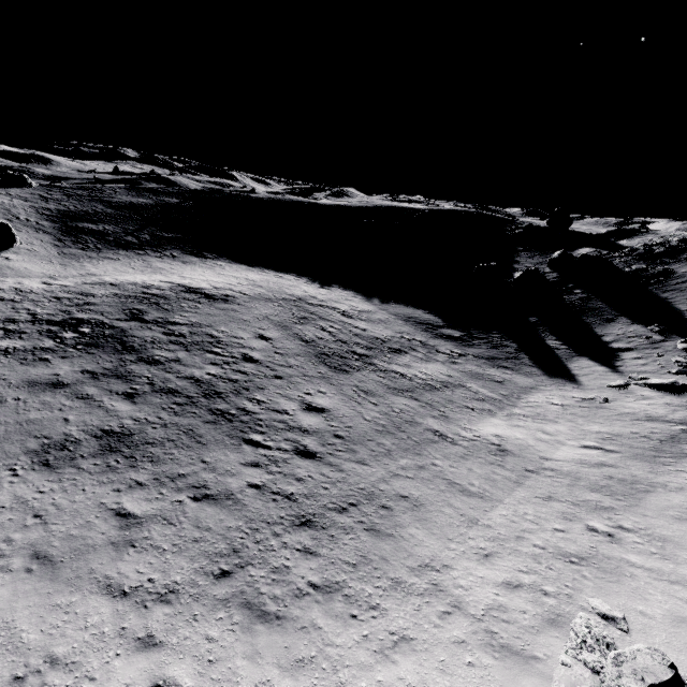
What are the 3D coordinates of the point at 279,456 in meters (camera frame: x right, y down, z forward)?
(-2.54, 4.51, 13.68)

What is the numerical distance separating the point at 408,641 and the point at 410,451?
298 inches

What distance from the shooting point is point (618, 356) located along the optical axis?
2350cm

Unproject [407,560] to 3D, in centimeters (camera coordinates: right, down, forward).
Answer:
(192, 652, 1030)

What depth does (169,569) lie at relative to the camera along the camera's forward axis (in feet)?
30.1

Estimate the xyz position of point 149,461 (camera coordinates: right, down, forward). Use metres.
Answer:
(-7.07, 4.29, 12.53)

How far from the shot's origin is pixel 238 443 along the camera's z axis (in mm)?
14000

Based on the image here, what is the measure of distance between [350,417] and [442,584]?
815 centimetres

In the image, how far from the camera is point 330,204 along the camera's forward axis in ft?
219

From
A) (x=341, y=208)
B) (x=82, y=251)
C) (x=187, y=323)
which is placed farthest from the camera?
(x=341, y=208)

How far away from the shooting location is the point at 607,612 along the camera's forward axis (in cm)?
884

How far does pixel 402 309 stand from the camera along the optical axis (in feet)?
109

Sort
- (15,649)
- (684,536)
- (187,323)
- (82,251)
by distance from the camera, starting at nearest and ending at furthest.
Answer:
(15,649)
(684,536)
(187,323)
(82,251)

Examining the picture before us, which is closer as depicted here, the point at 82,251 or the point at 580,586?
the point at 580,586

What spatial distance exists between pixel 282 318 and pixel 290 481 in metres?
15.5

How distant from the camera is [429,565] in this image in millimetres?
10250

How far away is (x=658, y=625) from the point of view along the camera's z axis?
8562 millimetres

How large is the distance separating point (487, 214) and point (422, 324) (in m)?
40.4

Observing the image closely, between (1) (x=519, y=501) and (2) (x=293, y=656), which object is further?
(1) (x=519, y=501)

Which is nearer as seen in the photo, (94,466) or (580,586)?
(580,586)

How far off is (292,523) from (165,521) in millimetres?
3831

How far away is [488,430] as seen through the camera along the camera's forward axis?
17.3 metres

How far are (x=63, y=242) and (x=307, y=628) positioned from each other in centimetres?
4460
